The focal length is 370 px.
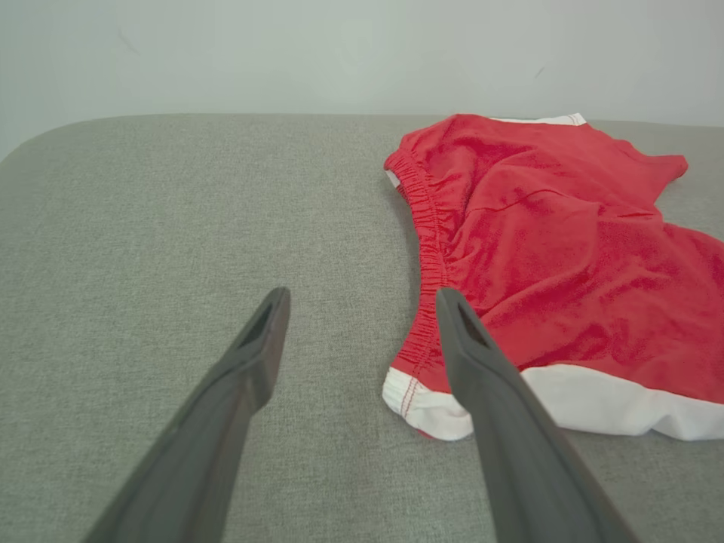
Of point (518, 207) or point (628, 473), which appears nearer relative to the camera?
point (628, 473)

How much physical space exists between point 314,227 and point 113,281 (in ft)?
0.432

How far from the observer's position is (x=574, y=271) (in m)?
0.212

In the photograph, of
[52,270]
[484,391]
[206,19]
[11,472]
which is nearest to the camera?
[484,391]

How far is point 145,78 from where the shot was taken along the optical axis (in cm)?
47.6

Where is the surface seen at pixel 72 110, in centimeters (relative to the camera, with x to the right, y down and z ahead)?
(-41.4, -23.0, 49.6)

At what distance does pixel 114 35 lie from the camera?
43.5cm

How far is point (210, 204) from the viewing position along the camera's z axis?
0.271 m

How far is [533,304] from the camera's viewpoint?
0.203 m

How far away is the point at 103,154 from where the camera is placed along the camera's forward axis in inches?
12.49

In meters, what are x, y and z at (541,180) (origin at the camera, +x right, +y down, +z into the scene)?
(0.132, -0.067, 0.271)

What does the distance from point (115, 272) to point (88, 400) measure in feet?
0.270

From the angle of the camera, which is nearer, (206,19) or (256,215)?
(256,215)

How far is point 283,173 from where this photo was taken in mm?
299

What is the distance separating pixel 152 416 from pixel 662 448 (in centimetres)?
26.1

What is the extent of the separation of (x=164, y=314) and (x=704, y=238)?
37.0 cm

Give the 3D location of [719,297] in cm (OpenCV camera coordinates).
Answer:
(23.6, 1.7, 23.8)

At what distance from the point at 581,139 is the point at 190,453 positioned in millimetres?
428

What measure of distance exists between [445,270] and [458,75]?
0.425 metres

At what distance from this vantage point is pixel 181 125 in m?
0.356

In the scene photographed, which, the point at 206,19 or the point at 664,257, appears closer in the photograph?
the point at 664,257

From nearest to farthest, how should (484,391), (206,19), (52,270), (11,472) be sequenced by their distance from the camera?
(484,391) → (11,472) → (52,270) → (206,19)

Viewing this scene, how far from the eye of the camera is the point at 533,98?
0.559 metres
